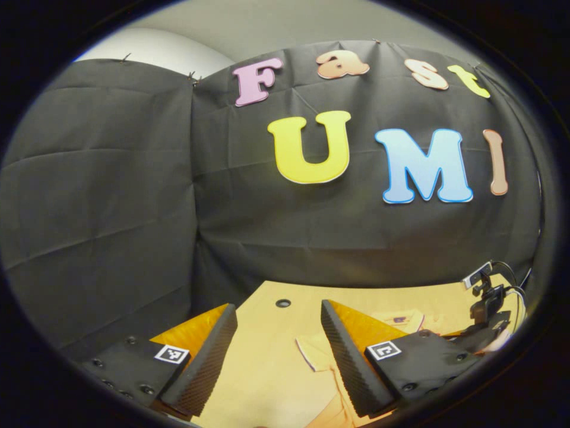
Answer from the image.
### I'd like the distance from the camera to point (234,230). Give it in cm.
91

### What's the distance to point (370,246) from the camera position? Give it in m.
0.68

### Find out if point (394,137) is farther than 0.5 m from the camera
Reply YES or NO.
YES

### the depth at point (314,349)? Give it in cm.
39

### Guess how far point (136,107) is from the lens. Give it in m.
0.66

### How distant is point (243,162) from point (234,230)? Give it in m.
0.39

